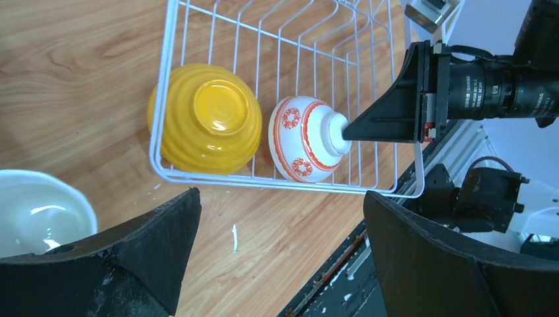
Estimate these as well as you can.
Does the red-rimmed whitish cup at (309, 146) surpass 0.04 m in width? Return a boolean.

true

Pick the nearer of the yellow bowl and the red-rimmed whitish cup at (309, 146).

For the yellow bowl versus the red-rimmed whitish cup at (309, 146), closer to the camera is the yellow bowl.

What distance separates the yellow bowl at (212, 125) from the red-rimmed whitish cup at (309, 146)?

The 3D distance between the yellow bowl at (212, 125) and the red-rimmed whitish cup at (309, 146) comes to 0.112 m.

